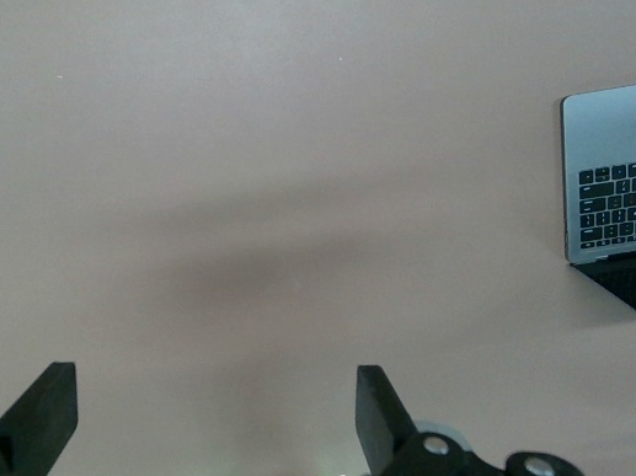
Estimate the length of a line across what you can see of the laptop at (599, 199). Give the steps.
True size: about 22.4 cm
Edges: (599, 91), (599, 283)
Size in pixels = 283 - 91 = 192 px
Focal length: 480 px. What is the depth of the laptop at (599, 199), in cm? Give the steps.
Depth = focal length * true size / size in pixels = 480 * 22.4 / 192 = 56.0 cm
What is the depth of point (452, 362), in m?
0.62
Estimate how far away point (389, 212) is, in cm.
58.3
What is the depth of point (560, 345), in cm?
61.7
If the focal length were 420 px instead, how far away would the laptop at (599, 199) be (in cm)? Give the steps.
Depth = focal length * true size / size in pixels = 420 * 22.4 / 192 = 49.0 cm
